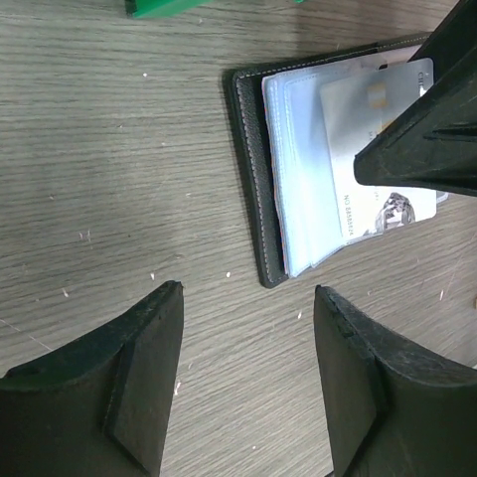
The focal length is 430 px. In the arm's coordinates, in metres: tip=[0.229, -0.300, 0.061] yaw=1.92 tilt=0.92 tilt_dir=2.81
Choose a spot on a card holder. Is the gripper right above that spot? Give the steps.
Card holder: at (243, 93)
Going straight down, the gripper lands at: (179, 266)
Offset right in the image ≈ 0.029 m
Offset up in the image ≈ 0.073 m
Image right, in the arm's axes = (cos(yaw), sin(yaw)) = (cos(1.92), sin(1.92)) = (-0.342, 0.940)
Image up, in the arm's axes = (-sin(yaw), cos(yaw)) = (-0.940, -0.342)
Move = offset right × image right + offset up × image up = 0.029 × (-0.342, 0.940) + 0.073 × (-0.940, -0.342) = (-0.079, 0.002) m
Target = tip + move = (0.229, -0.300) + (-0.079, 0.002) = (0.150, -0.298) m
Distance to move = √((-0.079)² + 0.002²) = 0.079 m
Lined up (within 0.02 m)? 0.079 ≥ 0.02, so no
